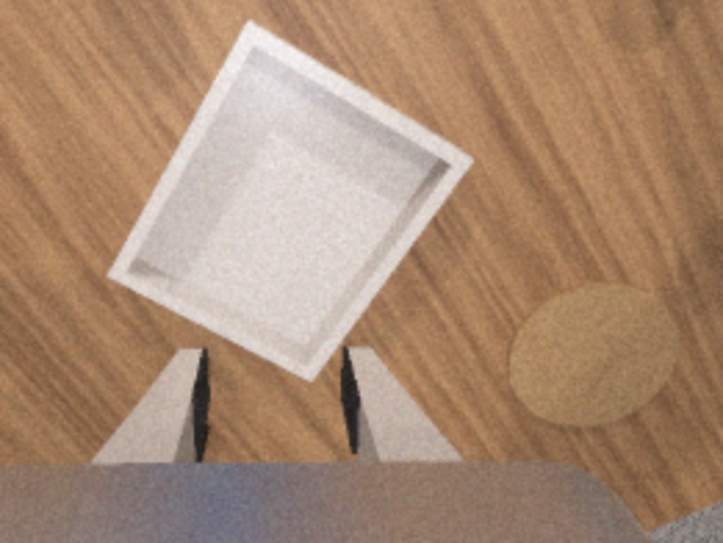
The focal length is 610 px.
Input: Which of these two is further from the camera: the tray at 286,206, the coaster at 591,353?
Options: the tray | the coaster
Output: the coaster
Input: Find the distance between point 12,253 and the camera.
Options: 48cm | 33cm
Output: 33cm
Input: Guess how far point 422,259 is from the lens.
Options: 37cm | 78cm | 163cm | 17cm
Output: 37cm
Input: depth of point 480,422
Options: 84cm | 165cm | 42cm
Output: 42cm
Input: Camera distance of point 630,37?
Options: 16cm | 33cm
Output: 33cm
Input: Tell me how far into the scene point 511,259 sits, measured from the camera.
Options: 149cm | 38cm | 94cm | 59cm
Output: 38cm
